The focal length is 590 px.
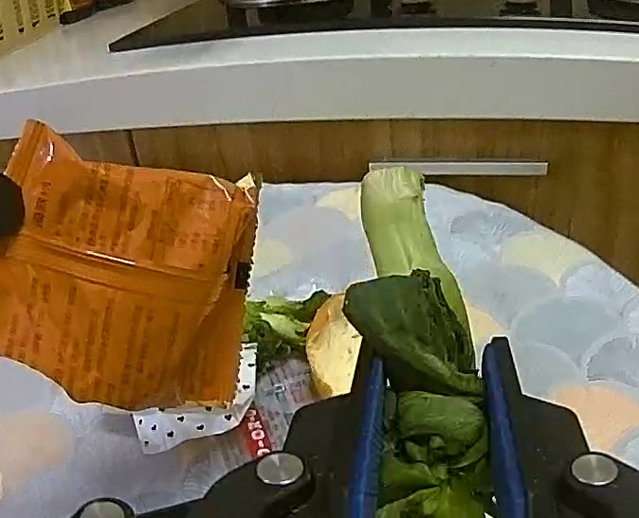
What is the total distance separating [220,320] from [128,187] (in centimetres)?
5.6

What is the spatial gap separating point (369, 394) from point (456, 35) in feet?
1.337

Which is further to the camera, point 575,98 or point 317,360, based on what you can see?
point 575,98

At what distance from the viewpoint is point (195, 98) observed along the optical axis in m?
0.464

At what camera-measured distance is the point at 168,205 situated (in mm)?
184

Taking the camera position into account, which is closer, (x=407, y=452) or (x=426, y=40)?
(x=407, y=452)

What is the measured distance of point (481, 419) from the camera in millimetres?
101

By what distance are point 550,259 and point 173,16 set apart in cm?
51.2

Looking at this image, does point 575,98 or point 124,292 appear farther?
point 575,98

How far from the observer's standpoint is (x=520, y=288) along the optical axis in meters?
0.337

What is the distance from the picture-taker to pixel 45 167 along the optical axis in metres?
0.171

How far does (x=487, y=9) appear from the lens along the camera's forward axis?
18.72 inches

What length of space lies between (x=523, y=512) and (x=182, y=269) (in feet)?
0.456

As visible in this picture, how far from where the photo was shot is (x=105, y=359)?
0.597 ft

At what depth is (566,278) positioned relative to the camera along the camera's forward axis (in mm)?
336

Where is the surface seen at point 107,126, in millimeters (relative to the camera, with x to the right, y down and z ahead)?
(-198, -116, 502)

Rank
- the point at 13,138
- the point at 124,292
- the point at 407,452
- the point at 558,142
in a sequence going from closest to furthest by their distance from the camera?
the point at 407,452, the point at 124,292, the point at 558,142, the point at 13,138

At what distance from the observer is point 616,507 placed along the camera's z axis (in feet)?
0.208

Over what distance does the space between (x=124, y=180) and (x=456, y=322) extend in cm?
11.9

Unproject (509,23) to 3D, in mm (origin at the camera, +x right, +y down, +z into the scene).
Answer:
(155, -199, 444)

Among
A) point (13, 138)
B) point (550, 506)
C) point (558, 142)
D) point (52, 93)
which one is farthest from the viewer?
point (13, 138)

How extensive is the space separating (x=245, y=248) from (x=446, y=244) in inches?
8.22

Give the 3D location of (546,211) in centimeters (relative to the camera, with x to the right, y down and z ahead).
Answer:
(18.7, -3.9, 45.7)
